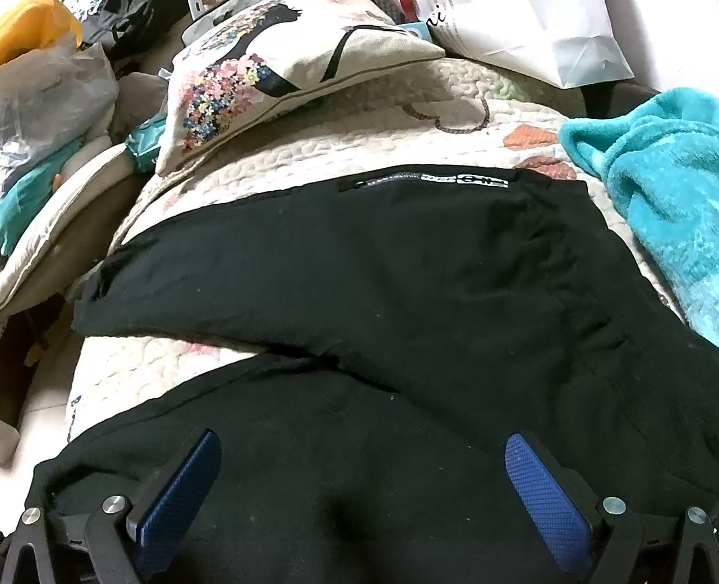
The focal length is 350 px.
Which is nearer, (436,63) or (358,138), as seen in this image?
(358,138)

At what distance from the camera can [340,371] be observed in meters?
0.19

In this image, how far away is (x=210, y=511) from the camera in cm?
14.1

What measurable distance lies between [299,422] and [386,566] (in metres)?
0.09

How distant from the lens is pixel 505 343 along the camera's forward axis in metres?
0.18

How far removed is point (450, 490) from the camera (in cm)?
13.4

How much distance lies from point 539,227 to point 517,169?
81 mm

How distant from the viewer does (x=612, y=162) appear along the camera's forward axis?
23.0 centimetres

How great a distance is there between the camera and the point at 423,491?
0.14 meters

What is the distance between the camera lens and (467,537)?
0.12 meters

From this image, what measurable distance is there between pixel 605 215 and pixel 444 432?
24.4 centimetres

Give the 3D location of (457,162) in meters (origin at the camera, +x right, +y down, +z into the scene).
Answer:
(0.102, -0.139, 0.336)

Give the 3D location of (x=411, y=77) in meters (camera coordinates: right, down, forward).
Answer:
(0.080, -0.342, 0.463)

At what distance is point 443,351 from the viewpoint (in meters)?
0.18

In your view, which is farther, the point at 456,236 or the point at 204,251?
the point at 204,251

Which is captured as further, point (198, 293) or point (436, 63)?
point (436, 63)

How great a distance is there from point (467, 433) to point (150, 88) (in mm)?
943

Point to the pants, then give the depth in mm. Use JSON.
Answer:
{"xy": [396, 280], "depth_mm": 225}
